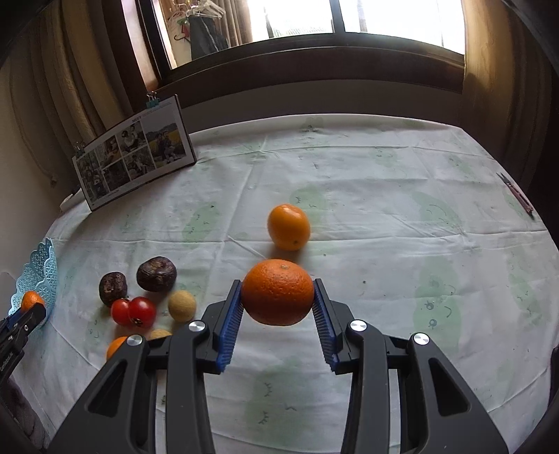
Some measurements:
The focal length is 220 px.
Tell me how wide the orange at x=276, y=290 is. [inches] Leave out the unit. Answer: 1.4
